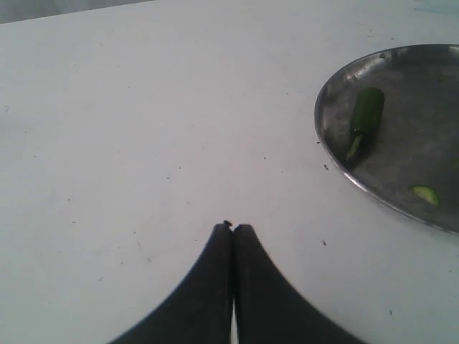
**Question:** Relative to the gripper, how far over to the left or right is the plate at (337, 154)?
(A) 0.094 m left
(B) 0.094 m right
**Answer:** B

**Question:** i need the depth for the slice at (424, 193)
(A) 0.271 m
(B) 0.530 m
**Answer:** A

**Question:** Measured only along the gripper's pointing direction, how far away from the fingertips is the plate at (337, 154)?
(A) 0.086 m
(B) 0.189 m
(C) 0.417 m
(D) 0.916 m
**Answer:** B

**Question:** sideways offset the slice at (424, 193) vs gripper
(A) 0.148 m left
(B) 0.148 m right
**Answer:** B

